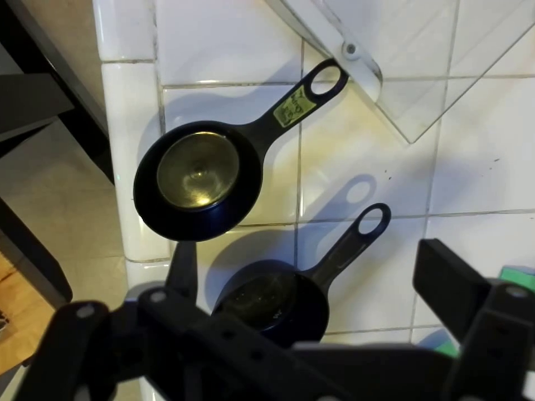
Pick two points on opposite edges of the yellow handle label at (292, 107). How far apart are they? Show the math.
True size ≈ 2.4 cm
Edges: (277, 120), (306, 97)
Apparent size = √((306 - 277)² + (120 - 97)²) = 37 px
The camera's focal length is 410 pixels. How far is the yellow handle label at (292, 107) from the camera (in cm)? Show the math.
Depth = focal length · true size / apparent size = 410 · 2.4 / 37 = 26.6 cm
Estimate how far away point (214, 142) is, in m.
0.302
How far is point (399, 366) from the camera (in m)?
0.089
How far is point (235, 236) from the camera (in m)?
0.332
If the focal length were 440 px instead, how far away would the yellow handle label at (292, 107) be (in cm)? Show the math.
Depth = focal length · true size / apparent size = 440 · 2.4 / 37 = 28.5 cm
